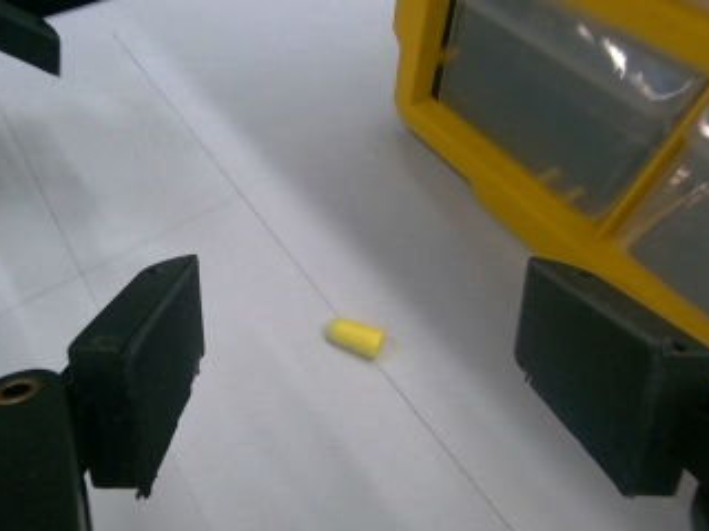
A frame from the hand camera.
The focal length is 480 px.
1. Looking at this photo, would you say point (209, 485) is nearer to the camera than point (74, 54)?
Yep
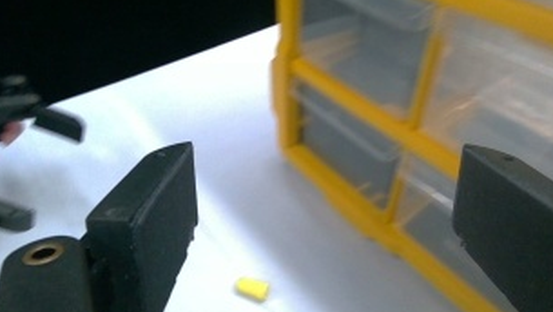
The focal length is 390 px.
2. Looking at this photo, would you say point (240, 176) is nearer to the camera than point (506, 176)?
Nope
